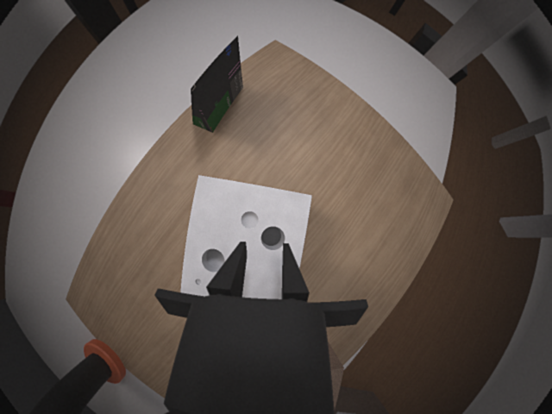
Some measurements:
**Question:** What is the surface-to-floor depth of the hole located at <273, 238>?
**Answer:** 1.4 inches

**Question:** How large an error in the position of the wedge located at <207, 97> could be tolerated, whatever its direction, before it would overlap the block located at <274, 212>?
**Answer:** 2.8 inches

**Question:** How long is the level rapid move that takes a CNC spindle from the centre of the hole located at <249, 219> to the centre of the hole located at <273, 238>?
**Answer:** 1.1 inches

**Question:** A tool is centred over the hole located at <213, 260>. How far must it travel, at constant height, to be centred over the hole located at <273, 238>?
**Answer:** 2.3 inches

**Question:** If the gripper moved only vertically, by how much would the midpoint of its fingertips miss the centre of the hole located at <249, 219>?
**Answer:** 1.0 inches

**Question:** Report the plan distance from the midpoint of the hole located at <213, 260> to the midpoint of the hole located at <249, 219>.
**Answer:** 2.0 inches

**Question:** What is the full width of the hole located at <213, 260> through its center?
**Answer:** 0.9 inches

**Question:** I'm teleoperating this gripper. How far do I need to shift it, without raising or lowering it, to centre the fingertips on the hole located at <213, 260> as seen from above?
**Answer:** 1.9 inches

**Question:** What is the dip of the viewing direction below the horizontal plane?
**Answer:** 84°

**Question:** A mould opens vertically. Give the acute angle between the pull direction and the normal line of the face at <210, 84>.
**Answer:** 90°

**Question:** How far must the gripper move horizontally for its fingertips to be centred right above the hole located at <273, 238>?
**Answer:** 0.4 inches

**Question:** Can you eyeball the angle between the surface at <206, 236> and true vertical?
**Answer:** 90°

